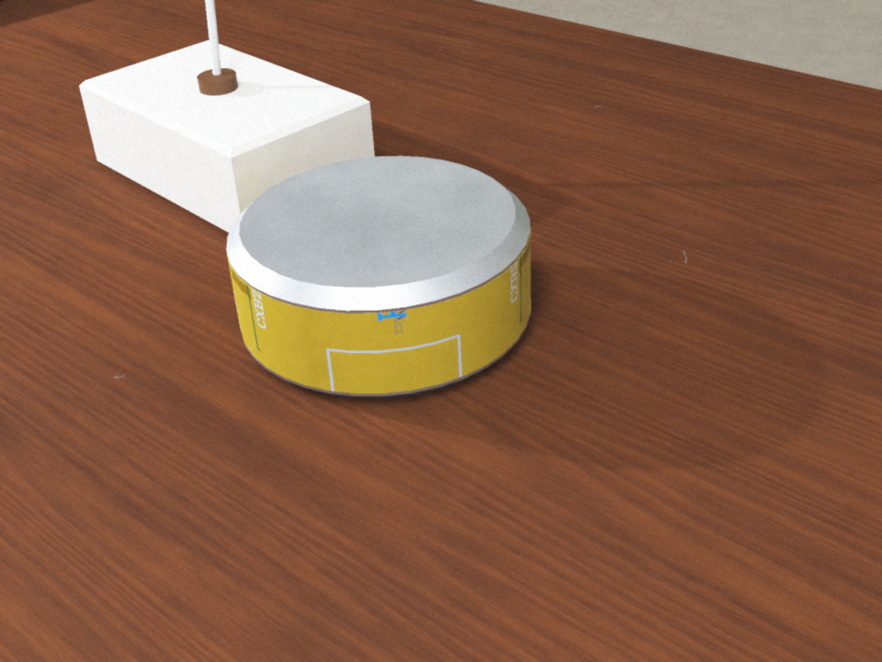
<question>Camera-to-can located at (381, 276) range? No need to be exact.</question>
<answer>about 0.28 m</answer>
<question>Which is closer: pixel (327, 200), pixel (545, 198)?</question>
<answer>pixel (327, 200)</answer>
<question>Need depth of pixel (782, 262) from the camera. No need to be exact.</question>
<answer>about 0.34 m</answer>
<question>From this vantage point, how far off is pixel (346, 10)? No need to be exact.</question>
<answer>about 0.57 m</answer>
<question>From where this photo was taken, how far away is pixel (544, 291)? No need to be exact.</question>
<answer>about 0.34 m</answer>
